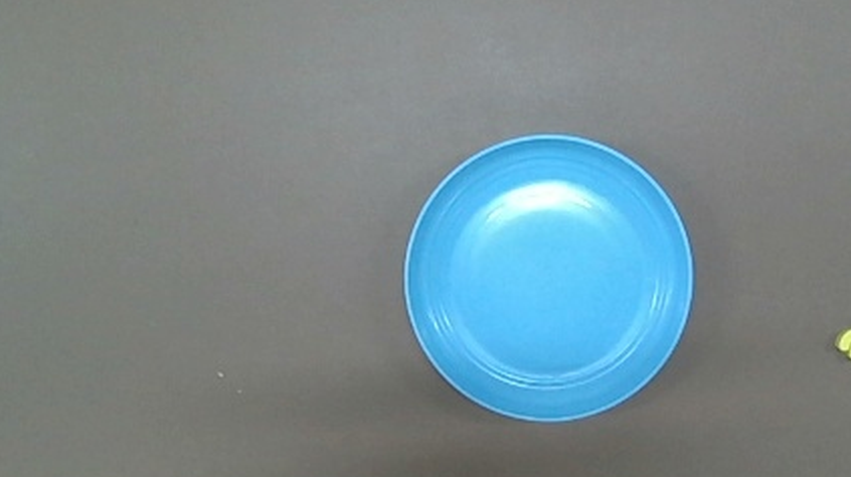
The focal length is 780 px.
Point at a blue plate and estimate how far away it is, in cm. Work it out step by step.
Pixel: (548, 276)
Edges: (405, 278), (693, 278)
Apparent span = 693 - 405 = 288 px
Physical span: about 19.7 cm
Distance from the camera = focal length * physical span / apparent span = 780 * 19.7 / 288 = 53.4 cm
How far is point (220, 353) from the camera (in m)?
0.560
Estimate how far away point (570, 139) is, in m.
0.526
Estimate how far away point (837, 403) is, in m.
0.566
